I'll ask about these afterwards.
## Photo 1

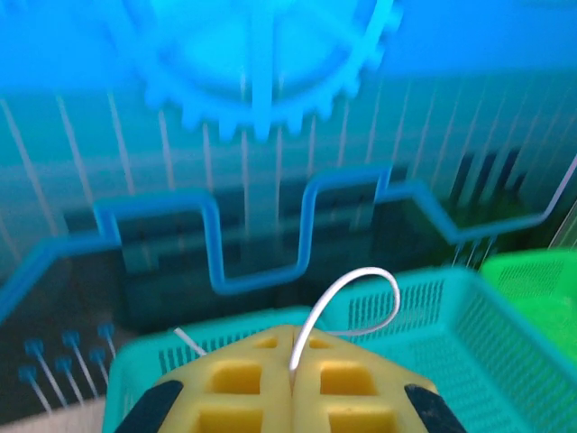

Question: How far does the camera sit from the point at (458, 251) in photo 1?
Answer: 58.6 centimetres.

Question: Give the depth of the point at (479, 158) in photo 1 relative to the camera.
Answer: Around 48.4 centimetres.

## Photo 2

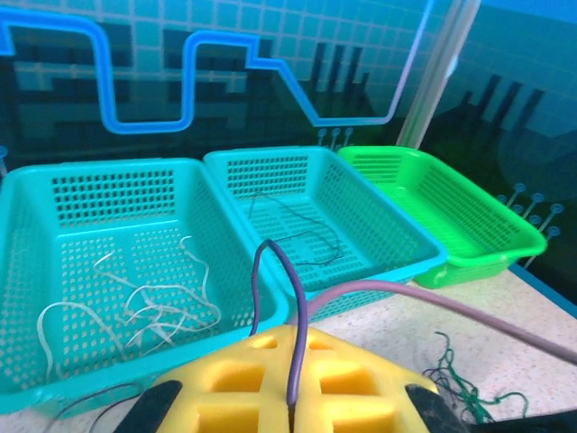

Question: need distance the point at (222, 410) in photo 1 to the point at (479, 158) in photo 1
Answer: Roughly 52.0 centimetres in a straight line.

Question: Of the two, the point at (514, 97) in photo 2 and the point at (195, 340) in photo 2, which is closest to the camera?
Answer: The point at (195, 340) in photo 2 is closer.

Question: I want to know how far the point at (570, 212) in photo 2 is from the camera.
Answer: Depth: 62.1 centimetres.

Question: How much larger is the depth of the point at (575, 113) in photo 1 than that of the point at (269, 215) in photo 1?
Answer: 9.2 centimetres.

